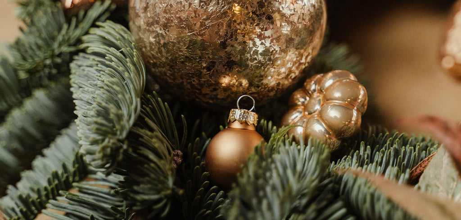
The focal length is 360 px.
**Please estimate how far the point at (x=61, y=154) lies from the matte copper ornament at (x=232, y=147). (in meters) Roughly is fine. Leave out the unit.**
0.11

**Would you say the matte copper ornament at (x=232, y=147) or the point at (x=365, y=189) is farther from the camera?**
matte copper ornament at (x=232, y=147)

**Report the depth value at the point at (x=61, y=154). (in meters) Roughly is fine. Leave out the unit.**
0.21

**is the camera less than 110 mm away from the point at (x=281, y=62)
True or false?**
False.

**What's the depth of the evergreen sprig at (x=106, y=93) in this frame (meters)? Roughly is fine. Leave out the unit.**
0.16

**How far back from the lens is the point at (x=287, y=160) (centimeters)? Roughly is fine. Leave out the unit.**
14

